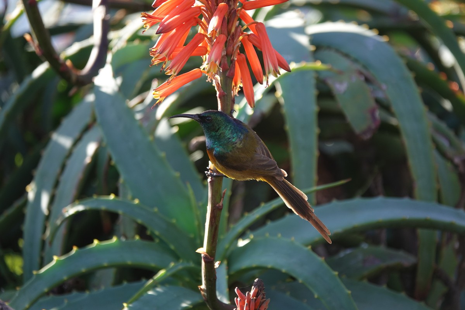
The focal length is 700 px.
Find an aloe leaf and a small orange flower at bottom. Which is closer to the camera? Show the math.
Aloe leaf: at (402, 109), depth ≈ 67.4 cm
Small orange flower at bottom: at (175, 84), depth ≈ 43.1 cm
Compare the depths: 43.1 < 67.4
Answer: small orange flower at bottom
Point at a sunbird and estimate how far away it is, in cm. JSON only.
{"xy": [250, 161], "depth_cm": 44.9}
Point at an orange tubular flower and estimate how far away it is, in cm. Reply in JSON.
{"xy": [267, 52], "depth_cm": 42.4}
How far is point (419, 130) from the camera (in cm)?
66.2
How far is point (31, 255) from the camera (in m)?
0.66
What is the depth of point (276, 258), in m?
0.52
